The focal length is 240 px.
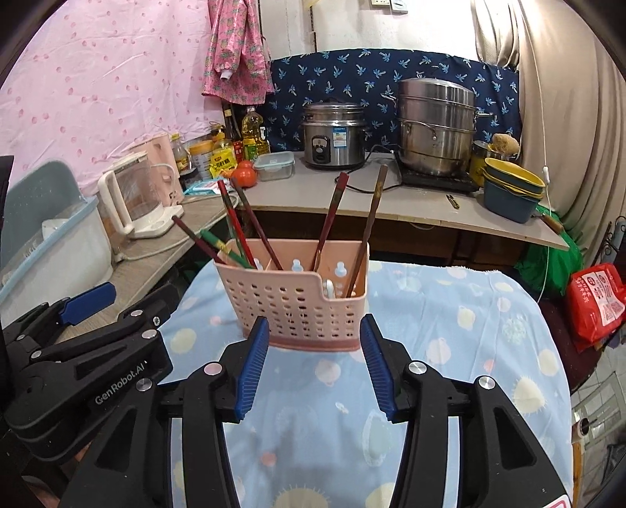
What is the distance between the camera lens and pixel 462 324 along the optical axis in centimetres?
32.6

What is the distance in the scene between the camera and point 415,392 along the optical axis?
0.068 metres

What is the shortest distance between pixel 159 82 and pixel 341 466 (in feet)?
3.861

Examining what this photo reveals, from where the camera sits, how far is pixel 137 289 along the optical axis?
0.374 metres

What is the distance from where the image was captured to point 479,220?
0.548 m

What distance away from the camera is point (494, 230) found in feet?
1.686

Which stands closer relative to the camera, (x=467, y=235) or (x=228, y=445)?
(x=228, y=445)

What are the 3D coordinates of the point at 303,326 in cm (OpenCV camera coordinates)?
(-1.5, 8.3, 30.9)

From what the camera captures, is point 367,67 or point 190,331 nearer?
point 190,331

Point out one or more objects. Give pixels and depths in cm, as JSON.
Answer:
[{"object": "white utensil handle", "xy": [330, 287], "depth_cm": 26.2}]

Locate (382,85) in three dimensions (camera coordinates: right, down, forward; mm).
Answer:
(294, -765, 811)

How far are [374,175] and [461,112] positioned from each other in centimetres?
39.2

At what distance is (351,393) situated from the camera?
27.7 centimetres

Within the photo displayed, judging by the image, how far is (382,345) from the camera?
3.63 inches

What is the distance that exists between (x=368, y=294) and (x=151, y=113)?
0.942 m

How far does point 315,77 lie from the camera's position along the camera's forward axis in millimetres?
857

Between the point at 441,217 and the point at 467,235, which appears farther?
the point at 467,235

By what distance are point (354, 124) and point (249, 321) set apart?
753 millimetres
